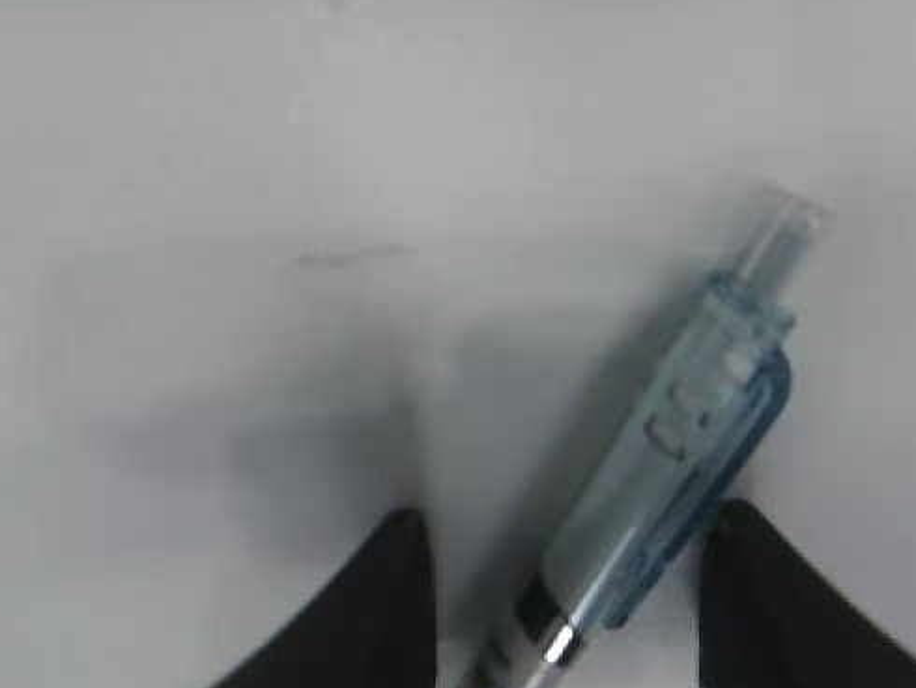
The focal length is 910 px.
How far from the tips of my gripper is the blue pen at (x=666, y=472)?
That's about 2.2 cm.
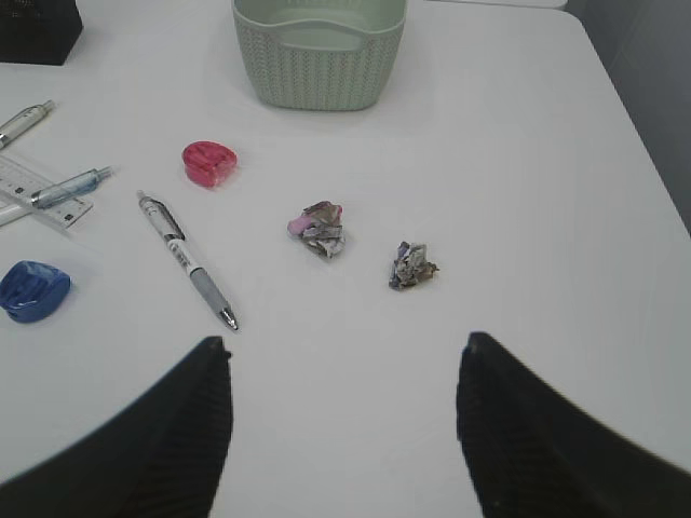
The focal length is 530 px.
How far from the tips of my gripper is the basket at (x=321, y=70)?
That's about 38.0 cm.
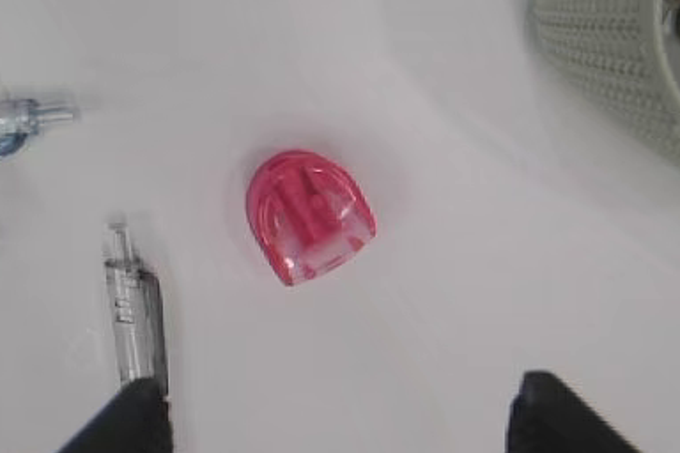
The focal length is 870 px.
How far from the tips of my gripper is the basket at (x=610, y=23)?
That's about 15.0 cm.
